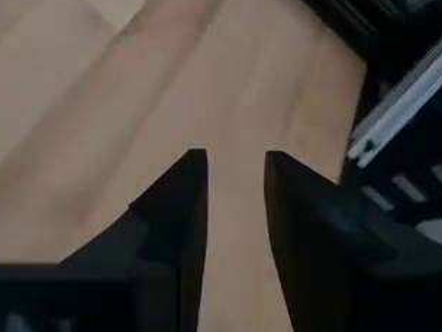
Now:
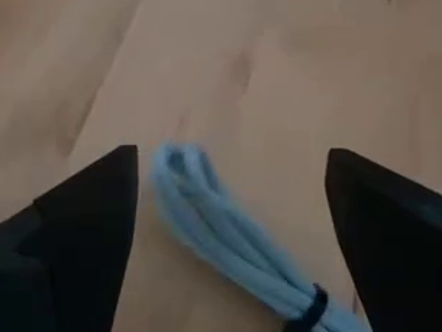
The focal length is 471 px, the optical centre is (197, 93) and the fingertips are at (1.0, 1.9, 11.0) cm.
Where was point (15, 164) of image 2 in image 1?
[52, 223]
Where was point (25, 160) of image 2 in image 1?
[57, 223]
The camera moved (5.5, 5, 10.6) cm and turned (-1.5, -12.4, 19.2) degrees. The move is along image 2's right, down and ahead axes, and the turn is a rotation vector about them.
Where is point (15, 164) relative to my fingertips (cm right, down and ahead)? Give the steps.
Same point in image 1: (52, 223)
Lens distortion: small
With the camera's turn undone = (52, 223) rotated by (1.5, 12.4, -19.2) degrees = (203, 228)
Parallax in x = 203 - 15 = 188 px
Pixels from centre = 203 - 197 = 6 px
Depth = (focal length * move right - pixels from centre * move ahead) / parallax = (471 * 5.5 - 6 * 10.6) / 188 = (2590.5 - 63.6) / 188 = 2526.9 / 188 = 13.4 cm
Right of the camera = (x - centre x) * depth / focal length = (15 - 197) * 13.4 / 471 = -5.2 cm
Down from the camera = (y - centre y) * depth / focal length = (164 - 93) * 13.4 / 471 = 2.0 cm
From the fingertips = (right, down, depth) - fingertips = (-5.2, 2.0, 13.4) - (1.0, 1.9, 11.0) = (-6.2, 0.1, 2.4) cm
Between the fingers? no
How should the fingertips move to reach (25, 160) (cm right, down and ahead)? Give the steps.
Same point in image 1: (57, 223)
Lens distortion: small
With the camera's turn undone = (57, 223) rotated by (1.5, 12.4, -19.2) degrees = (208, 227)
Parallax in x = 208 - 25 = 183 px
Pixels from centre = 208 - 197 = 11 px
Depth = (focal length * move right - pixels from centre * move ahead) / parallax = (471 * 5.5 - 11 * 10.6) / 183 = (2590.5 - 116.6) / 183 = 2473.9 / 183 = 13.5 cm
Right of the camera = (x - centre x) * depth / focal length = (25 - 197) * 13.5 / 471 = -4.9 cm
Down from the camera = (y - centre y) * depth / focal length = (160 - 93) * 13.5 / 471 = 1.9 cm
From the fingertips = (right, down, depth) - fingertips = (-4.9, 1.9, 13.5) - (1.0, 1.9, 11.0) = (-5.9, 0.0, 2.5) cm
Between the fingers? no
